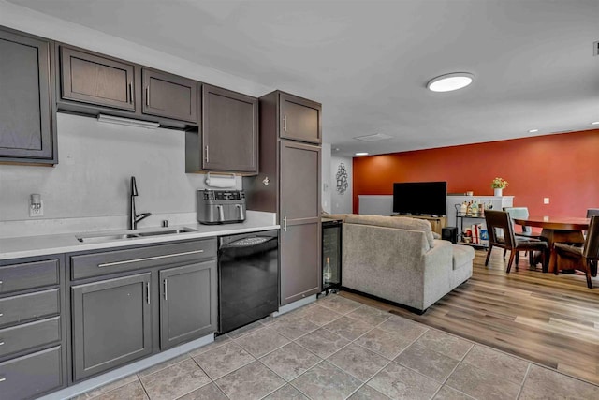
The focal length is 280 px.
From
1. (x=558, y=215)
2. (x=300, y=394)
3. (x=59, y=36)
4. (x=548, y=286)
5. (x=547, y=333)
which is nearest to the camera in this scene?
(x=300, y=394)

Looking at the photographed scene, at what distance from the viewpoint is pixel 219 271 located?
2.29 meters

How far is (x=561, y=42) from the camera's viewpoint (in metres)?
2.31

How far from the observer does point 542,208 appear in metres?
5.73

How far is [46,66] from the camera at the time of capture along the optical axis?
1.79 metres

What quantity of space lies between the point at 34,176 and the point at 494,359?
3.58 metres

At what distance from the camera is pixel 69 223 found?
2141 millimetres

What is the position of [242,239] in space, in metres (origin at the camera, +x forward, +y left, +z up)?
(2.43, 0.49, -0.34)

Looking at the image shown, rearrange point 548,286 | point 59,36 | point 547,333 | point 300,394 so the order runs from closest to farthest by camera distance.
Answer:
point 300,394 → point 59,36 → point 547,333 → point 548,286

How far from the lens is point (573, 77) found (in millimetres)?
2967

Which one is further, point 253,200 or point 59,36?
point 253,200

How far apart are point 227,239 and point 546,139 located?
667 centimetres

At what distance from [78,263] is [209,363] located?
1094mm

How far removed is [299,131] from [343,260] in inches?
65.6

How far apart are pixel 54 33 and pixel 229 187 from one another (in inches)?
70.0

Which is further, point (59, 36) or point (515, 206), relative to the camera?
point (515, 206)

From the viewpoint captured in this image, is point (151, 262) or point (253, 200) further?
point (253, 200)

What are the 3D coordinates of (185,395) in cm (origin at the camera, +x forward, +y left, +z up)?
(169, 69, -118)

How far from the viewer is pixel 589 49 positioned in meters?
2.42

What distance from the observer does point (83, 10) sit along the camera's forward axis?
1945 mm

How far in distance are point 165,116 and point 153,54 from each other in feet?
2.19

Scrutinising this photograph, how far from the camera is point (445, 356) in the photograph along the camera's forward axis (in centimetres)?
209

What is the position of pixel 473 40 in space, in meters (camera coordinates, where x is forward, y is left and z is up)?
(2.28, -1.41, 1.29)
